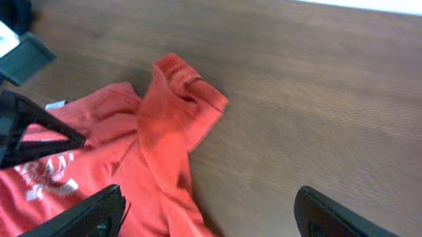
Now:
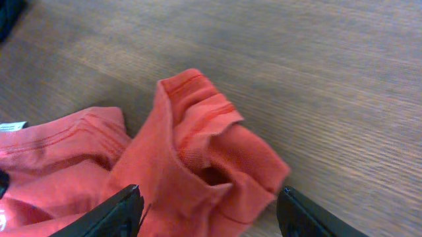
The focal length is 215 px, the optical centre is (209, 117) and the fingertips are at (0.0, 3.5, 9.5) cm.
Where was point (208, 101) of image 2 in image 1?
[182, 69]
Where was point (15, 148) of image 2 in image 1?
[66, 116]
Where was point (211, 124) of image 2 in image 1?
[185, 79]
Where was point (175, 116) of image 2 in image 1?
[166, 77]
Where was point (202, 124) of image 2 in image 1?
[180, 79]
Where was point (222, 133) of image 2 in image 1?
[190, 83]
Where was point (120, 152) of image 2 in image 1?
[137, 104]
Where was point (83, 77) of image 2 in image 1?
[99, 66]
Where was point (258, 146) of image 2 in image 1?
[210, 88]
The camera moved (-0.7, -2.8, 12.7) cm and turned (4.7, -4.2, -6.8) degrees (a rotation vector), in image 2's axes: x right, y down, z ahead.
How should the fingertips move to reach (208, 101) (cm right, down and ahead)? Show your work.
In image 1: (182, 69)
Lens distortion: small
Without the rotation = (182, 69) rotated by (-4.7, 4.2, 6.8) degrees = (203, 86)
Parallax in y = 86 - 101 = -15 px
Pixels from centre = 86 - 117 = -31 px
Depth = (focal length · move down - pixels from centre · move ahead) / parallax = (215 · (-2.8) - (-31) · 12.7) / (-15) = (-602 - (-393.7)) / (-15) = -208.3 / (-15) = 13.9 cm
Right of the camera = (x - centre x) · depth / focal length = (208 - 209) · 13.9 / 215 = -0.1 cm
Down from the camera = (y - centre y) · depth / focal length = (101 - 117) · 13.9 / 215 = -1.0 cm
Offset = (right, down, depth) - fingertips = (-0.1, -1.0, 13.9) - (0.0, 3.5, 9.5) = (-0.1, -4.5, 4.4) cm
Between the fingers? no
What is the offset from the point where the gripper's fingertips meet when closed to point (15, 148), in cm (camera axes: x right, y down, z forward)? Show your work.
In image 1: (66, 116)
Lens distortion: small
Without the rotation = (66, 116) rotated by (-4.7, 4.2, 6.8) degrees = (88, 118)
Parallax in x = 88 - 15 = 73 px
Pixels from centre = 88 - 209 = -121 px
Depth = (focal length · move right - pixels from centre · move ahead) / parallax = (215 · (-0.7) - (-121) · 12.7) / 73 = (-150.5 - (-1536.7)) / 73 = 1386.2 / 73 = 19.0 cm
Right of the camera ≈ -17.4 cm
Down from the camera ≈ 2.8 cm
Offset = (right, down, depth) - fingertips = (-17.4, 2.8, 19.0) - (0.0, 3.5, 9.5) = (-17.4, -0.7, 9.5) cm
Between the fingers? no
